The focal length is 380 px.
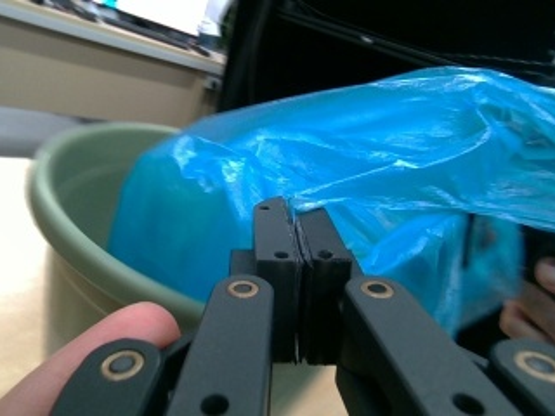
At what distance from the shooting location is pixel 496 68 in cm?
114.6

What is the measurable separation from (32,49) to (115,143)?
5.111 ft

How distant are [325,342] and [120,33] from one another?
186.0 cm

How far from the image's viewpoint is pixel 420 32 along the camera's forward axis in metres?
1.268

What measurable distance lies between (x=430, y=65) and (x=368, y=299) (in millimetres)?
1309

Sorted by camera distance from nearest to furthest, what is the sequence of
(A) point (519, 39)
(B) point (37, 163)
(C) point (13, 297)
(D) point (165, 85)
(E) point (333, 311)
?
(E) point (333, 311)
(B) point (37, 163)
(C) point (13, 297)
(A) point (519, 39)
(D) point (165, 85)

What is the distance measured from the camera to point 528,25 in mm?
1099

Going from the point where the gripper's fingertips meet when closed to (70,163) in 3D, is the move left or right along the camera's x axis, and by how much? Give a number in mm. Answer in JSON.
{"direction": "left", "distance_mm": 125}

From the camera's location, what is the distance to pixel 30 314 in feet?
1.074

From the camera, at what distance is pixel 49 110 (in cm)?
158.1

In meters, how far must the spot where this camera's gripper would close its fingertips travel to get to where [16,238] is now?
0.412

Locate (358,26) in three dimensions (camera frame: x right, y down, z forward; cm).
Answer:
(29.4, -66.7, 140.2)

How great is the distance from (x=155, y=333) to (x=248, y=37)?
5.674ft

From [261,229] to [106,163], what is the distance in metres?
0.199

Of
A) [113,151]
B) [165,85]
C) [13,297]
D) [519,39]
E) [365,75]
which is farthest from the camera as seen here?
[165,85]

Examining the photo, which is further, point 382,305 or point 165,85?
point 165,85

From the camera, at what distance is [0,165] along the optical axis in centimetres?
51.0

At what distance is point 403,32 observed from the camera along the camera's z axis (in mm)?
1304

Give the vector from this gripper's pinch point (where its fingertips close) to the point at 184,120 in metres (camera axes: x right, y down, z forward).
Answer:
(-0.533, -0.506, 1.999)

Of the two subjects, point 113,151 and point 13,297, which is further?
point 13,297

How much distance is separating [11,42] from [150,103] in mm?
655

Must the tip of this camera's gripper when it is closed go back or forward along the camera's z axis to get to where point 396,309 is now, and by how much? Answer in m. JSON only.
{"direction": "back", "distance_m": 0.049}

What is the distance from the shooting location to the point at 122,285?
12.1 cm

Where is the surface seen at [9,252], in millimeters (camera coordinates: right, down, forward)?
(-286, 47, 380)

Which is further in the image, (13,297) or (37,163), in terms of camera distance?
(13,297)

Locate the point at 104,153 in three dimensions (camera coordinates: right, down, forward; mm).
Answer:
(-117, -37, 248)

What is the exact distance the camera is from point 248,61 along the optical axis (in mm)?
1636
